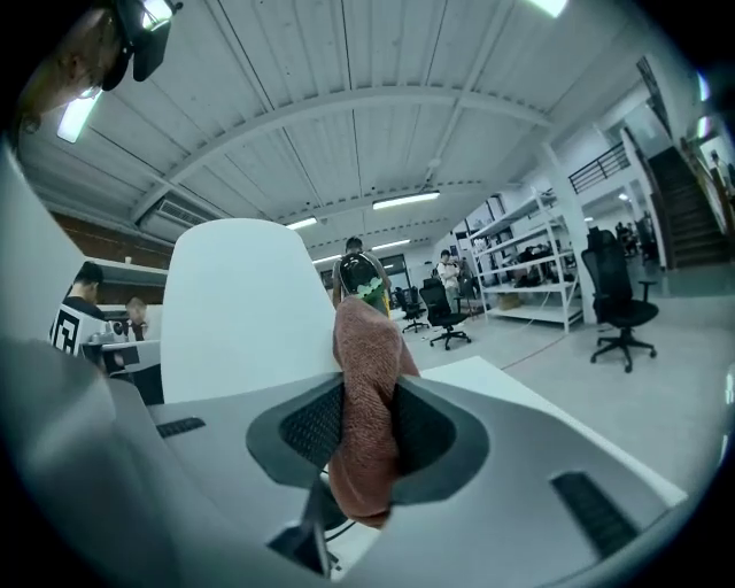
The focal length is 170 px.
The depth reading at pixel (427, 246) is 16 feet.
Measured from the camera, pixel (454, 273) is 11 feet away.
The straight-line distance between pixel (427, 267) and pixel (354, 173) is 11 feet.
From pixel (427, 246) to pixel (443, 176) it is 8 feet.
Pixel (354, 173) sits 8 feet from the camera.
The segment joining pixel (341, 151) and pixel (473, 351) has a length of 10 feet.
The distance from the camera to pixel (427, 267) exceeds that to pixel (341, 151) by 10 feet.
